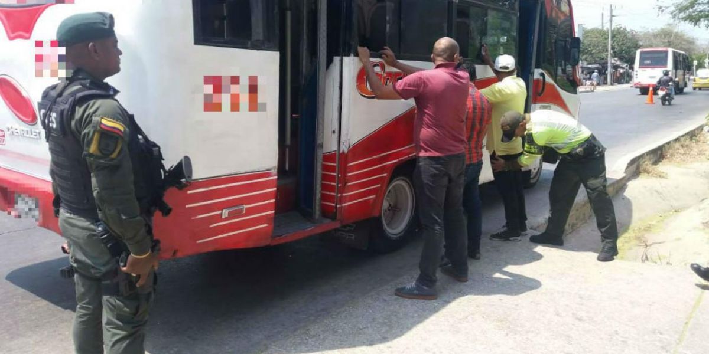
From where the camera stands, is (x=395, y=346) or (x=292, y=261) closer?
(x=395, y=346)

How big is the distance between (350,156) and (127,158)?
2285mm

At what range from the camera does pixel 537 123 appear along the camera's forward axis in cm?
539

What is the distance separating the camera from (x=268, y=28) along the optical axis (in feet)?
12.9

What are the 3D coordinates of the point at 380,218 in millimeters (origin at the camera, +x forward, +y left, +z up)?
(5477, -239, -379)

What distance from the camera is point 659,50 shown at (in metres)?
37.9

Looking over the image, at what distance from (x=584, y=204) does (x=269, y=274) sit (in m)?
3.92

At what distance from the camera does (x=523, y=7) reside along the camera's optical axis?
7441mm

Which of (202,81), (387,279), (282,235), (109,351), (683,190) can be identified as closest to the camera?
(109,351)

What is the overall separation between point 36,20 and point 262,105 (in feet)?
4.72

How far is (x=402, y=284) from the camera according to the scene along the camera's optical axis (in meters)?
4.71

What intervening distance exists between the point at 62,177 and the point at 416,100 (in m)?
2.55

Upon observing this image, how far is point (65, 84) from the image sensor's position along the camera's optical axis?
2.75 meters

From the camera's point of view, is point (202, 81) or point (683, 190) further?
point (683, 190)

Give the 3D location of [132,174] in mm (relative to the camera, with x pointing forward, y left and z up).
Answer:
(2658, 983, 9)

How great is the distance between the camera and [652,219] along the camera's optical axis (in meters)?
7.70

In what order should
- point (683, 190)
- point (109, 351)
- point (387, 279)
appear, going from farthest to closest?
point (683, 190), point (387, 279), point (109, 351)

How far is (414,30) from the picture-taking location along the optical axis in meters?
5.23

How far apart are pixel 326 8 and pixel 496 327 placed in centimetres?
260

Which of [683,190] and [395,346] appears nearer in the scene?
[395,346]

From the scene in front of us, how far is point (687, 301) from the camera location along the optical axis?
4.48m

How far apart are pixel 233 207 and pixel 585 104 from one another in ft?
84.6

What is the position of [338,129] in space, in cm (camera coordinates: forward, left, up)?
(463, 12, 37)
